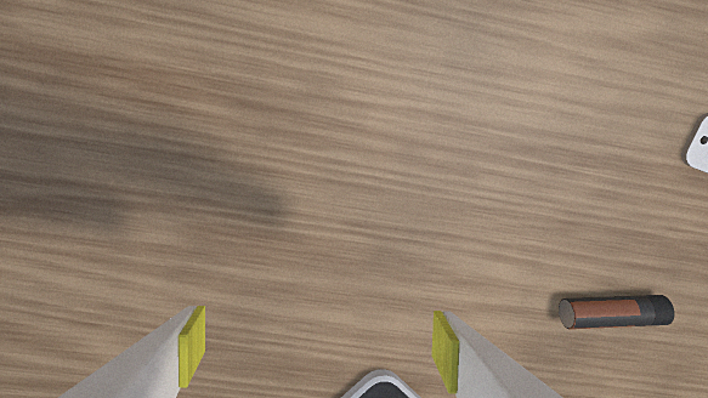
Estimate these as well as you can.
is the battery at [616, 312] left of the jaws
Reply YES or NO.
NO
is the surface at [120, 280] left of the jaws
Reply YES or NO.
YES
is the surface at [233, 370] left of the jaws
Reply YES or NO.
YES
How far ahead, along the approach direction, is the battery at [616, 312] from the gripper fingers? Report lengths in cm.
I'd say 9.0 centimetres.
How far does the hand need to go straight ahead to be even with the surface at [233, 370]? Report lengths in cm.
8.8 centimetres ahead.
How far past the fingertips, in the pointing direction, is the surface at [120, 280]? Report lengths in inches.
3.0 inches more.
